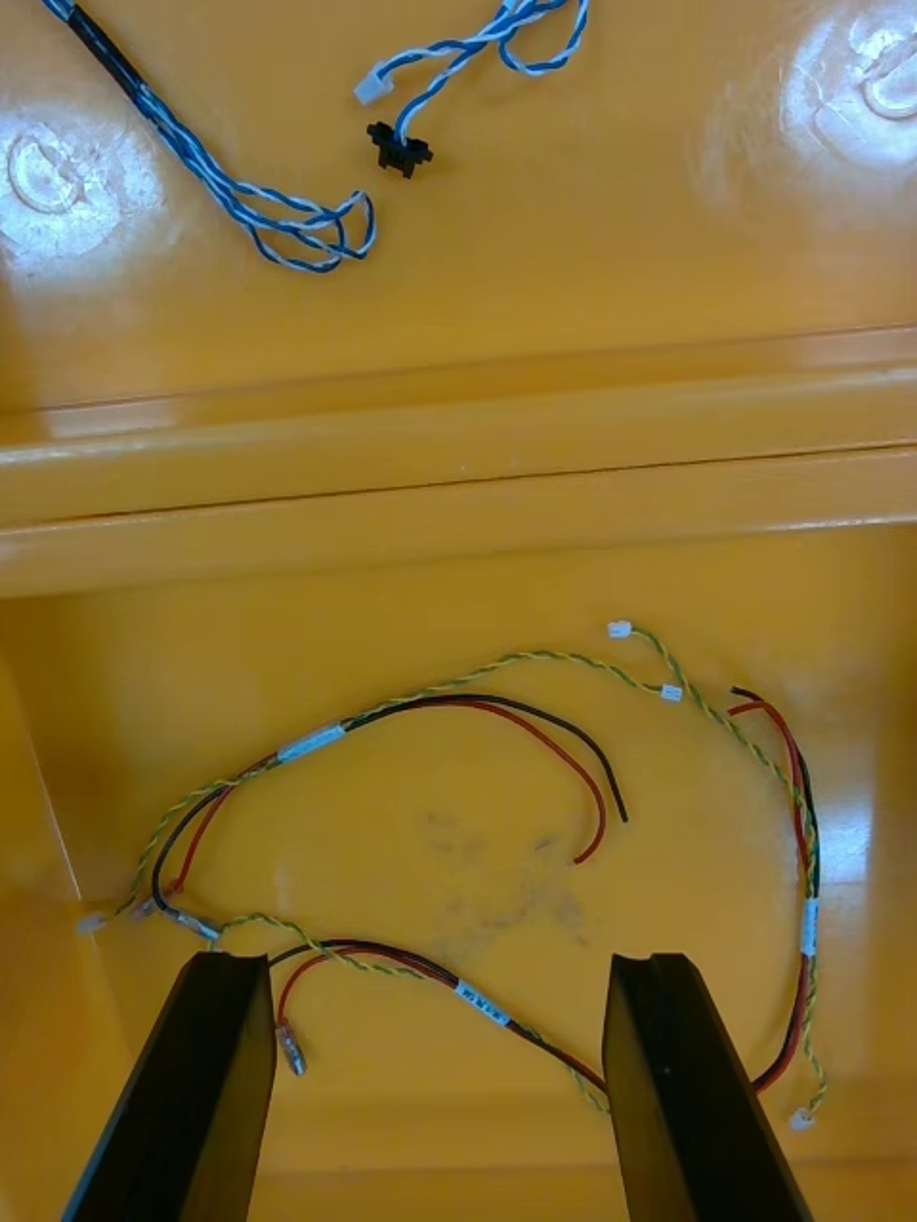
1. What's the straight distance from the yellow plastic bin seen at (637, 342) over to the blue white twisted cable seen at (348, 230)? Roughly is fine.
8cm
